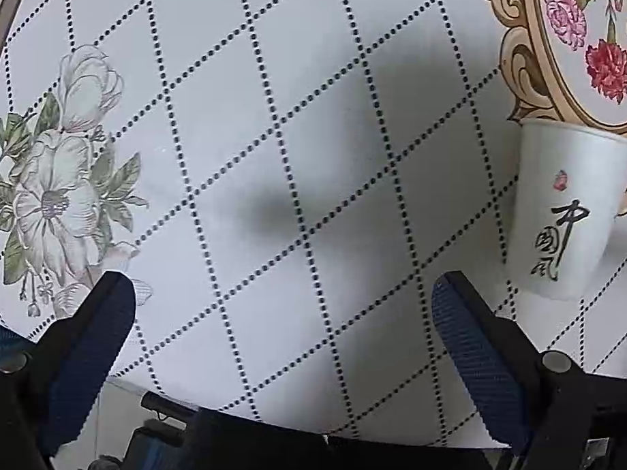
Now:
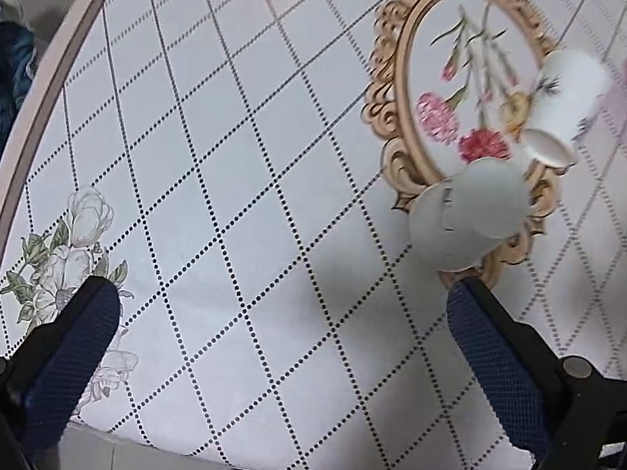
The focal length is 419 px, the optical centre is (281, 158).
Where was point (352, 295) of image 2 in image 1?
[446, 227]
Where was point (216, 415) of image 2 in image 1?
[253, 368]
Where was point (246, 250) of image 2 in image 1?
[314, 150]
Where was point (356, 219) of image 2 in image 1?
[463, 125]
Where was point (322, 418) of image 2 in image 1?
[383, 378]
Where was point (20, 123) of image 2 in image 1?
out of view
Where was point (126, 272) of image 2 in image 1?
[139, 170]
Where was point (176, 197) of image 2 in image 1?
[217, 66]
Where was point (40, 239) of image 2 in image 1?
[22, 121]
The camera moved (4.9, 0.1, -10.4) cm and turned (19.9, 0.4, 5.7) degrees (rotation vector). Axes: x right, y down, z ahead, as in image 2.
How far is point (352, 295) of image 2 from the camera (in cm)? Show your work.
In image 1: (446, 227)
Lens distortion: too large to triangulate
Depth ~ 31.3 cm
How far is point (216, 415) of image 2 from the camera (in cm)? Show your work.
In image 1: (253, 368)
Lens distortion: too large to triangulate
Depth ~ 28.3 cm
